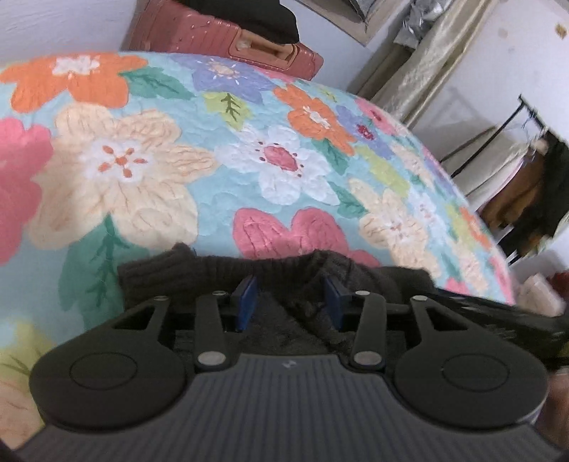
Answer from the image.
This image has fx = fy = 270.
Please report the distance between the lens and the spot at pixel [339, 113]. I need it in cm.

about 51.1 cm

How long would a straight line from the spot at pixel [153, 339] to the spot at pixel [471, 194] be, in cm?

about 122.2 cm

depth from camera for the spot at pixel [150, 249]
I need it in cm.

about 15.1 cm

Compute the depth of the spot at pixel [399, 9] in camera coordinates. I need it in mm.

about 888 mm

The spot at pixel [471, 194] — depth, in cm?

about 94.3 cm

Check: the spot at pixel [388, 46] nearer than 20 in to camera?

no

